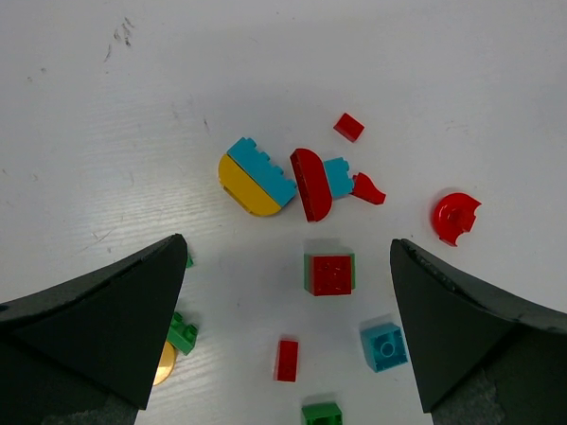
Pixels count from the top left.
- Out of the red-on-green square brick at <328, 274> and the blue brick at <383, 345>, which is farther from where the gripper's fingertips are?
a: the red-on-green square brick b: the blue brick
- b: the blue brick
- Which is the closer of the red half-round at <310, 184> and the small red brick at <286, 359> to the gripper's fingertips?
a: the red half-round b: the small red brick
- a: the red half-round
- Which way must the yellow-and-blue half-round at <254, 177> move to reach the blue brick at <383, 345>, left or right?
a: right b: left
- a: right
- In the displayed image, does the blue brick at <383, 345> lie down or up relative to the yellow-and-blue half-round at <254, 177>?
a: down b: up
- a: down
